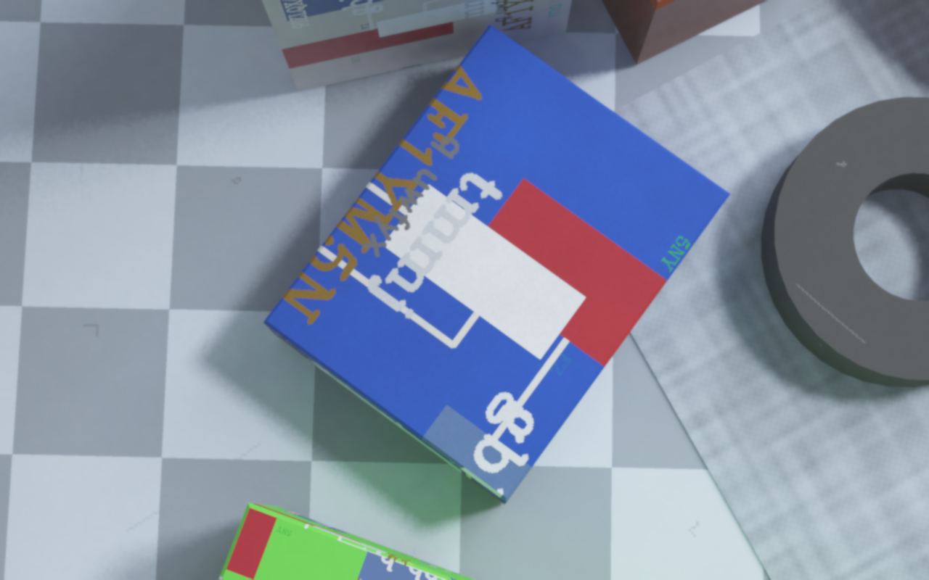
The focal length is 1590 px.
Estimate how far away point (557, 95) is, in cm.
38.6
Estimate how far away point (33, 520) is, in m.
0.401
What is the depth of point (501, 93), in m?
0.386
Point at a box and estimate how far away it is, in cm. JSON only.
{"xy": [496, 262], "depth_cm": 38.0}
